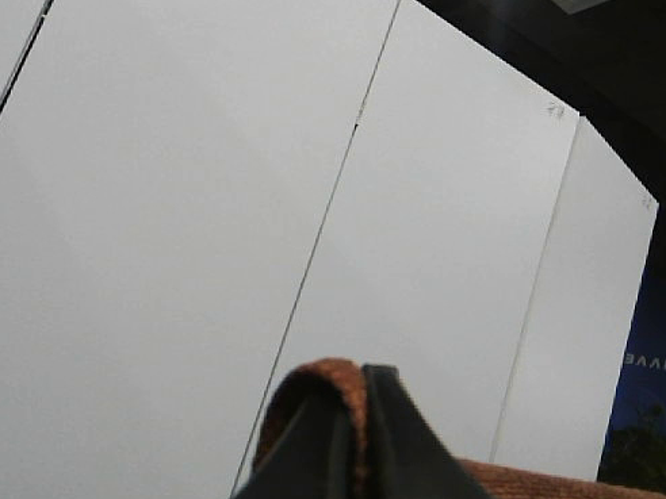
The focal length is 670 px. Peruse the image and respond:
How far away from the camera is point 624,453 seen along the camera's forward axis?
5833mm

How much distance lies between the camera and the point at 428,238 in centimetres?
102.4

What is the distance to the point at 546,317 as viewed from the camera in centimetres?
119.8

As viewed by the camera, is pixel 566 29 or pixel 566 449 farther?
pixel 566 29

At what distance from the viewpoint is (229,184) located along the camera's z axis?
847 mm

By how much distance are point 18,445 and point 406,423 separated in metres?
0.722

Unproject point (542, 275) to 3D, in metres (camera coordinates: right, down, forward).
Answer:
(0.372, 0.046, 1.180)

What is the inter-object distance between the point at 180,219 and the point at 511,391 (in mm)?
651

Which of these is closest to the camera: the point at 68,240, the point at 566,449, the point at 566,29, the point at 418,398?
the point at 68,240

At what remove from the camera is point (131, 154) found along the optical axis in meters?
0.778

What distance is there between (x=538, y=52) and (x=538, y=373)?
337.9 centimetres

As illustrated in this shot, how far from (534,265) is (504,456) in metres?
0.330

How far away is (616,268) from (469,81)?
557 mm

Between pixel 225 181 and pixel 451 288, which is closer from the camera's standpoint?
pixel 225 181

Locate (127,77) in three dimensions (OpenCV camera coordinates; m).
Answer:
(-0.235, -0.198, 0.776)

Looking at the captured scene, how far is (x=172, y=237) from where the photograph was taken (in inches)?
31.70

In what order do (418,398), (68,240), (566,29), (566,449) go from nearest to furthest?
(68,240) < (418,398) < (566,449) < (566,29)

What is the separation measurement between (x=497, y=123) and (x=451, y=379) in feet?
1.399

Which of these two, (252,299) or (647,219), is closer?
(252,299)

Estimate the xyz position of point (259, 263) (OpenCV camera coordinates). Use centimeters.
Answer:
(-9.6, 1.8, 87.0)

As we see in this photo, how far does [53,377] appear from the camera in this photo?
0.729m

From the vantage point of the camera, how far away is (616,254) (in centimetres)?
135.2

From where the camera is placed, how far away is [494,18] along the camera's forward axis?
153.33 inches
